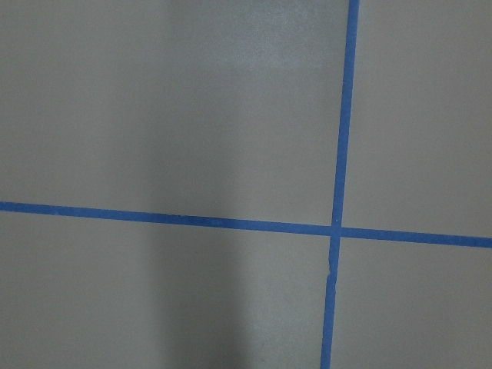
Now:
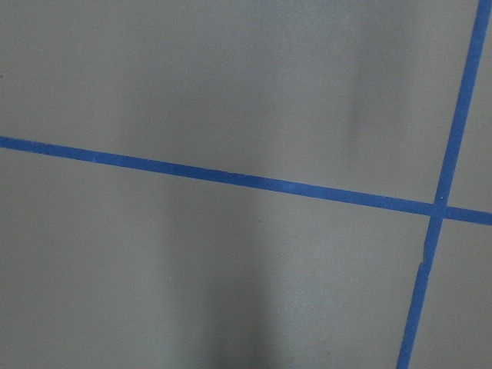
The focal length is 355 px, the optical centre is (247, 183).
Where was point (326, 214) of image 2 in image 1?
[249, 241]
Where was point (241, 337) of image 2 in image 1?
[190, 354]
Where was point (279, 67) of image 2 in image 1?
[202, 129]
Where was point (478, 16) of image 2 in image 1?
[344, 83]
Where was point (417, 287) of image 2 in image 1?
[328, 295]
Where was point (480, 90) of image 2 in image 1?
[353, 136]
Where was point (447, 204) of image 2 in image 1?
[342, 226]
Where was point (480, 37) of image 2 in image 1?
[348, 98]
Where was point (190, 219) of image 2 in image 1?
[140, 255]
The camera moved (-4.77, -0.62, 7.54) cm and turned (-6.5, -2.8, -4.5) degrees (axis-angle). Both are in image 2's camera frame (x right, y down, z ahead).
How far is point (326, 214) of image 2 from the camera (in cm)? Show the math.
Match in image 1: (249, 241)
Lens distortion: small
With the camera's turn undone = (249, 241) rotated by (6.5, 2.8, 4.5) degrees = (263, 201)
Disparity in x = 263 - 326 = -63 px
Pixels from centre = 263 - 247 = 16 px
Depth = (focal length × move right - pixels from centre × move ahead) / disparity = (355 × (-4.77) - 16 × 7.54) / (-63) = (-1693.35 - 120.64) / (-63) = -1813.99 / (-63) = 28.8 cm
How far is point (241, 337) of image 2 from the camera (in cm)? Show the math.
Match in image 1: (190, 354)
Lens distortion: small
With the camera's turn undone = (190, 354) rotated by (6.5, 2.8, 4.5) degrees = (199, 302)
Disparity in x = 199 - 241 = -42 px
Pixels from centre = 199 - 247 = -48 px
Depth = (focal length × move right - pixels from centre × move ahead) / disparity = (355 × (-4.77) - (-48) × 7.54) / (-42) = (-1693.35 - (-361.92)) / (-42) = -1331.43 / (-42) = 31.7 cm
